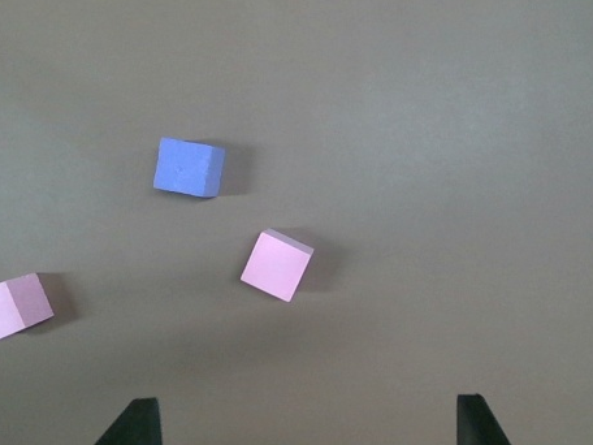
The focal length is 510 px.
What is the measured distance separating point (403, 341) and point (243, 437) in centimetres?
24.2

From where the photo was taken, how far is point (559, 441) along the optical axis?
616 mm

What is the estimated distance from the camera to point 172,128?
25.08 inches

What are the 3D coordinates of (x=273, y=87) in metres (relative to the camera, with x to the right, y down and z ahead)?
(-0.027, -0.165, 0.620)

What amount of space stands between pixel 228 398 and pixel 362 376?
174 mm

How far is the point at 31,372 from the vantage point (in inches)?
26.87

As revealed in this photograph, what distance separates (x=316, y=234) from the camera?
62.8 cm

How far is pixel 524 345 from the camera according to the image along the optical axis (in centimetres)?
61.1

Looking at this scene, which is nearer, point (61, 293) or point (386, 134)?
point (386, 134)

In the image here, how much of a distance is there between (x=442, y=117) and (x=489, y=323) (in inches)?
10.36

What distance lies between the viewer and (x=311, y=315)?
0.637 metres

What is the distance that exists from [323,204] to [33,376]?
43.8 centimetres

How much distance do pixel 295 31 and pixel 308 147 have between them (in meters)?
0.141

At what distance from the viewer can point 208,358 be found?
25.79 inches

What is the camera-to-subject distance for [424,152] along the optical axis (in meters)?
0.606

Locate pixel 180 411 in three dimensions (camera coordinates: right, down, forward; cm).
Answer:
(-14.9, 24.4, 66.6)

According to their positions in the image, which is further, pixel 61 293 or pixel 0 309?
pixel 61 293

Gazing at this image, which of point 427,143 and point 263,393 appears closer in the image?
point 427,143

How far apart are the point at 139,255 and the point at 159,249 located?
26 millimetres

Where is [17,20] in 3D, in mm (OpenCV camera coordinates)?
(-341, -249, 646)

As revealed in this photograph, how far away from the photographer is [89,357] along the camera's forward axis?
67.2 centimetres
